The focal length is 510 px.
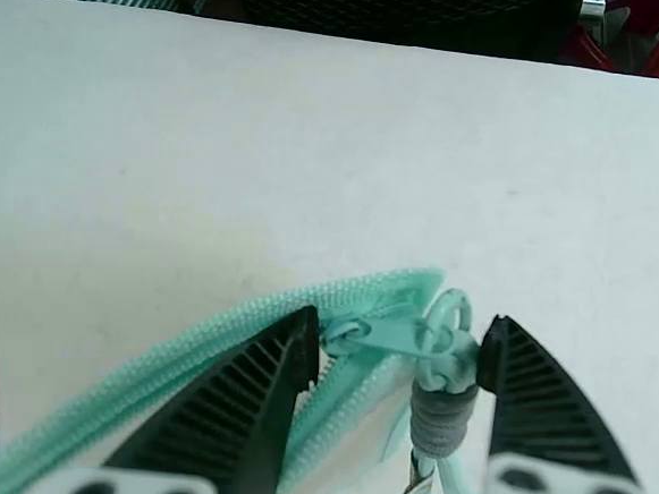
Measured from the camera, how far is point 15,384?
0.29 meters

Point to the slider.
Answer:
[346,338]

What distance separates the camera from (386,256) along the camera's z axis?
31.0 centimetres

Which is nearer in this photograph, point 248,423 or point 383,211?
point 248,423

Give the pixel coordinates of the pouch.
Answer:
[205,364]

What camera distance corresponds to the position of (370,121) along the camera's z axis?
0.34 m

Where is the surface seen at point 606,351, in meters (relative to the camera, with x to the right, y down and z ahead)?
(0.158, 0.060, 0.287)

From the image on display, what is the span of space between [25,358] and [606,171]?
0.37m

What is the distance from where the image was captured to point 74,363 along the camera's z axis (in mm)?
298

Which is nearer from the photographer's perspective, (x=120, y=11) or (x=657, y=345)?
(x=657, y=345)

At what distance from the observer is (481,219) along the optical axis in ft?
1.04

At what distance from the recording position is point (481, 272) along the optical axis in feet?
1.00

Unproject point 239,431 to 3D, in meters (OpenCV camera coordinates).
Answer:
(-0.015, 0.031, 0.087)

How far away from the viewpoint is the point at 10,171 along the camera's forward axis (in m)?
0.34

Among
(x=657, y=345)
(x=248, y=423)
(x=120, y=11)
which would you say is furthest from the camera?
(x=120, y=11)

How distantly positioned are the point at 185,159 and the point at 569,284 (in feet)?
0.83

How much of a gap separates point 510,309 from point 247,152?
0.19m

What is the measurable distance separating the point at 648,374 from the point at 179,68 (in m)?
0.35

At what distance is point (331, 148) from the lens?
336 millimetres
